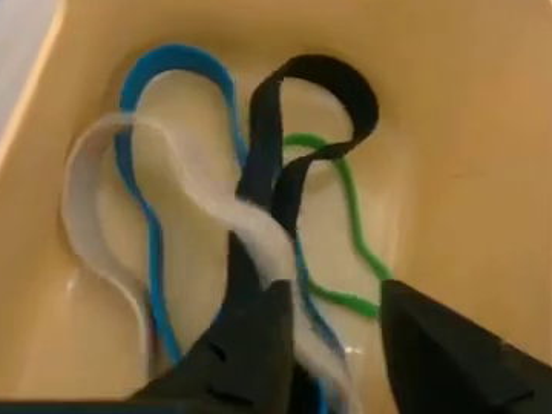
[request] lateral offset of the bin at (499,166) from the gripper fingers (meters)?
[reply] 0.051 meters to the right
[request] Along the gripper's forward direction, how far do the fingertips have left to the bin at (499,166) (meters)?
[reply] approx. 0.044 meters
